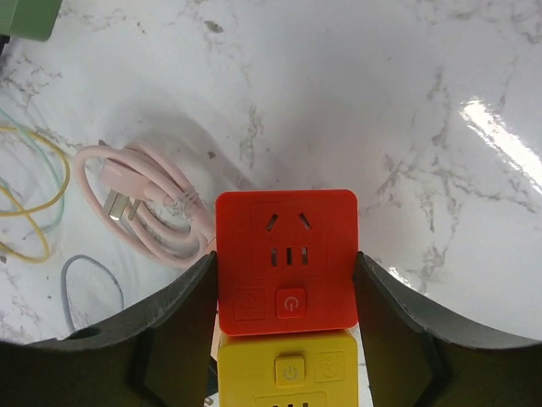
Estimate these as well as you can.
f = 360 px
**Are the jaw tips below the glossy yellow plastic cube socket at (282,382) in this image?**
no

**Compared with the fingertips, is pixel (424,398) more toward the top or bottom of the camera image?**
bottom

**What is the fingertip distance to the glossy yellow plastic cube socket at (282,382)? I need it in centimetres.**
4.9 centimetres

